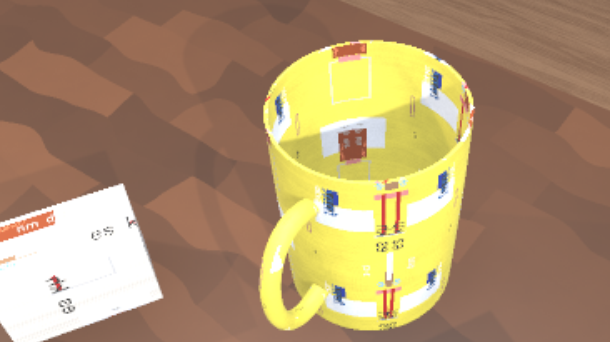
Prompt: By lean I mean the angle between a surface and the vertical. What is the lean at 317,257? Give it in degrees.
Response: 1°.

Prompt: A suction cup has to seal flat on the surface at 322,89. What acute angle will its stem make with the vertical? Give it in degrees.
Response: 89°.

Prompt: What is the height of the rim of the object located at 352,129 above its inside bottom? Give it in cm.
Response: 12.0 cm.

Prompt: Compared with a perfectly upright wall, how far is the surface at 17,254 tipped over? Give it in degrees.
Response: 90°.

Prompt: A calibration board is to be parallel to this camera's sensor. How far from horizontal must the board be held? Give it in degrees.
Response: 43°.

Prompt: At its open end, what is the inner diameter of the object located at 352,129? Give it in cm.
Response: 9.5 cm.

